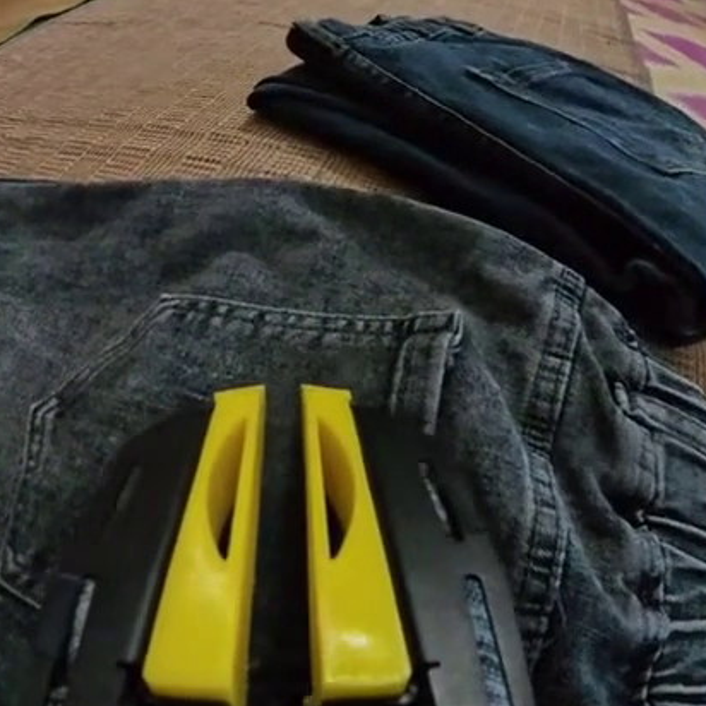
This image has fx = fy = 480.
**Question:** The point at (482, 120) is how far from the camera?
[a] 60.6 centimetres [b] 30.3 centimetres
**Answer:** b

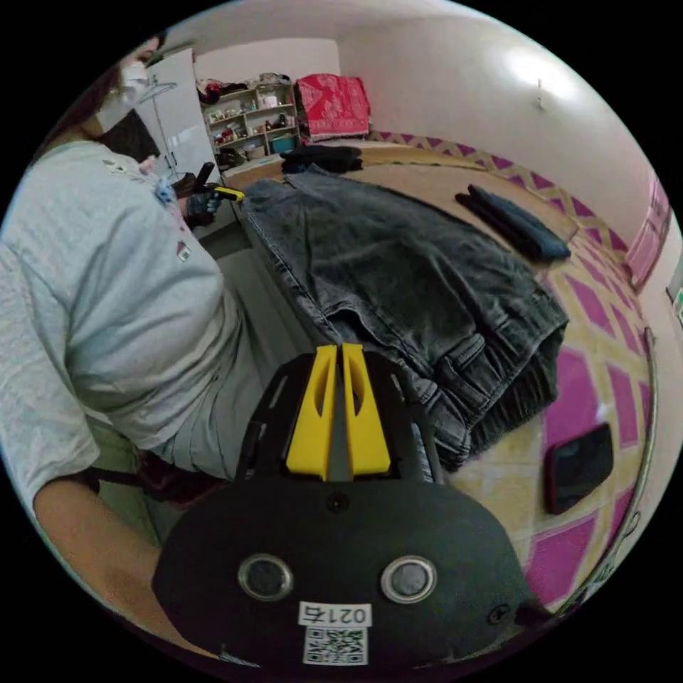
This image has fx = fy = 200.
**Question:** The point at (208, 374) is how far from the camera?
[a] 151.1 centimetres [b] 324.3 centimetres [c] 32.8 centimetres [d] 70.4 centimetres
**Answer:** c

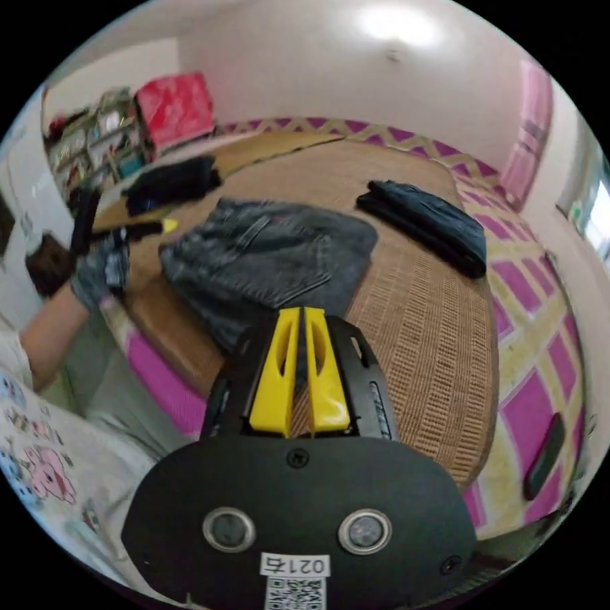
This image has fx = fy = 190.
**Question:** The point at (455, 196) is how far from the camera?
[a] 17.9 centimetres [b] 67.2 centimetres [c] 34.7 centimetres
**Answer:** b

